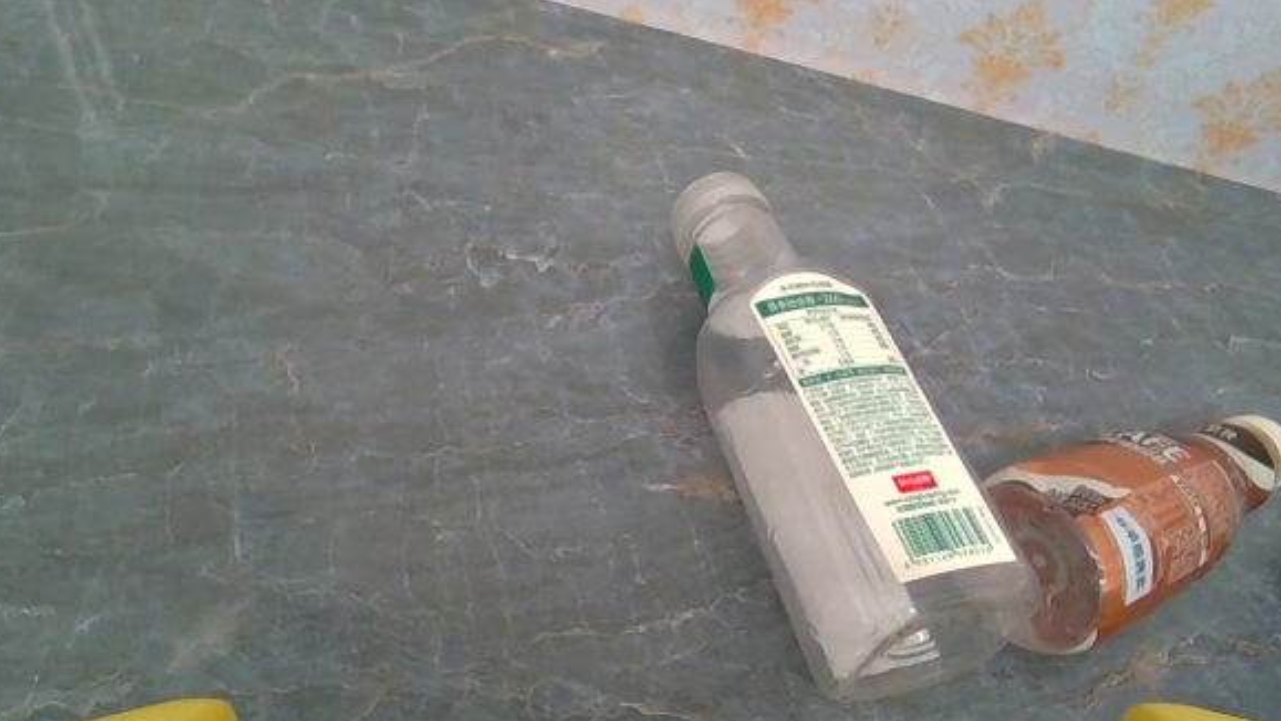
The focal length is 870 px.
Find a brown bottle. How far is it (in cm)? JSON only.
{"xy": [1127, 516], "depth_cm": 25.6}
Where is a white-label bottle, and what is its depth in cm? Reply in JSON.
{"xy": [905, 587], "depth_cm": 22.2}
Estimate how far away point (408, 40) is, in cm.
44.6
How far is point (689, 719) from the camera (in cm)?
25.8
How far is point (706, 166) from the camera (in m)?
0.427
